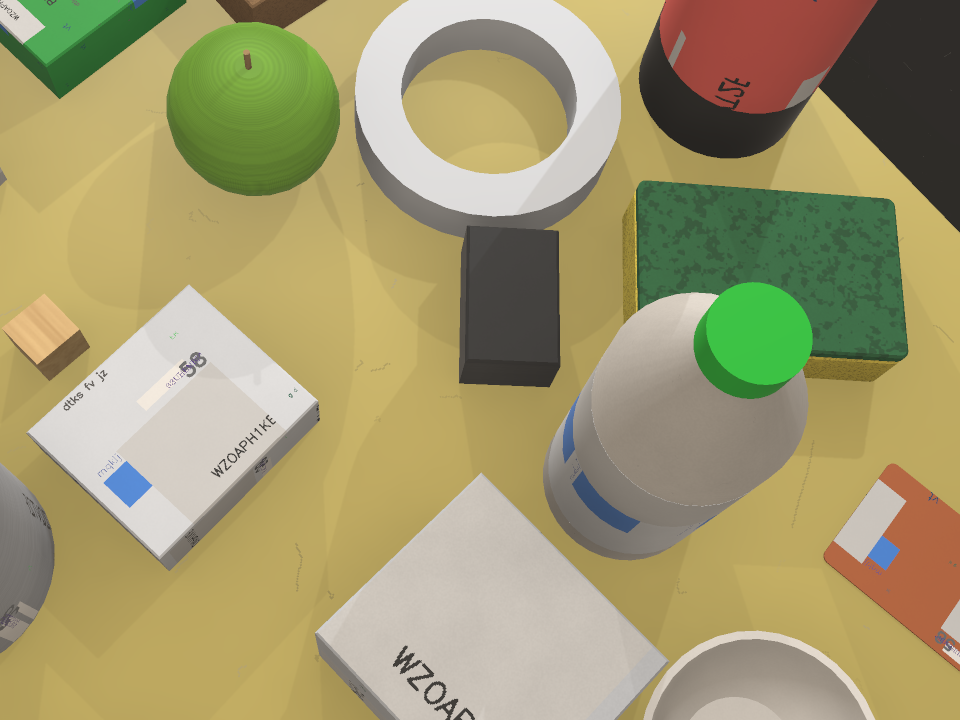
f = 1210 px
The width of the block near (46,337) is 2.7 centimetres.
The roll of tape is at a depth of 54.1 centimetres.
The block near (46,337) and the roll of tape near (520,38) are 24.1 centimetres apart.
The box near (486,627) lies at roughly 39.4 centimetres from the camera.
